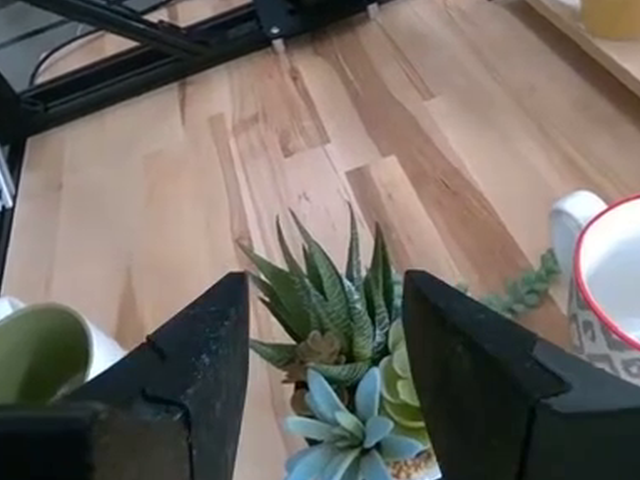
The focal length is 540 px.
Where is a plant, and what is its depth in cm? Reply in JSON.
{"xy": [358, 444], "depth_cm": 22.9}
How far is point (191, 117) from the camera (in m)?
0.555
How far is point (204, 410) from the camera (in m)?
0.063
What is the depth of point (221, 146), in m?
0.513
